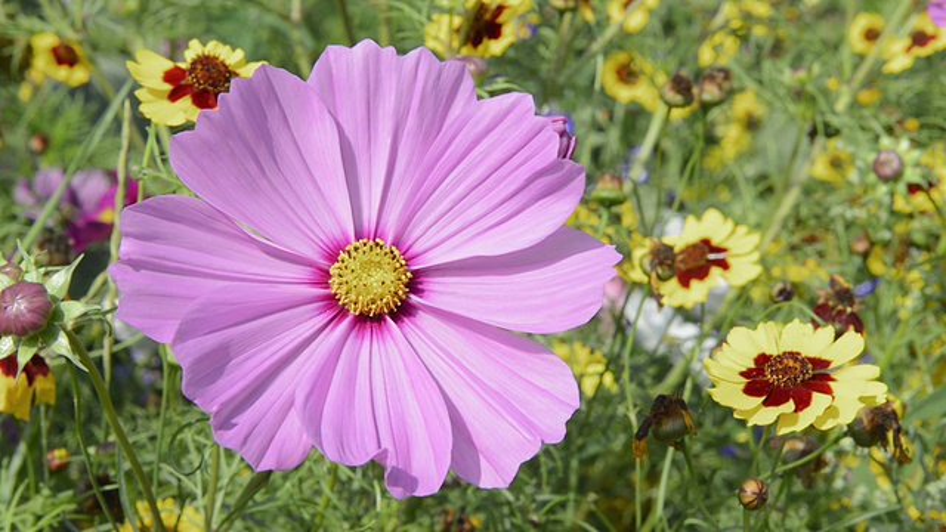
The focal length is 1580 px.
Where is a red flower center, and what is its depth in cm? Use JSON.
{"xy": [699, 262], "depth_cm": 32.9}
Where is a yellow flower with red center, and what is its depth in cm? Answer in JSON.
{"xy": [793, 377], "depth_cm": 27.1}
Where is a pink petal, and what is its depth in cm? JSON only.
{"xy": [526, 284], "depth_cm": 26.1}
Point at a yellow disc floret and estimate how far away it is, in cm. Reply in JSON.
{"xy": [370, 278], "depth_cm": 26.2}
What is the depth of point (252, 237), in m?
0.26
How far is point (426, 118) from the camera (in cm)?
25.8
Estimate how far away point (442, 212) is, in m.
0.27
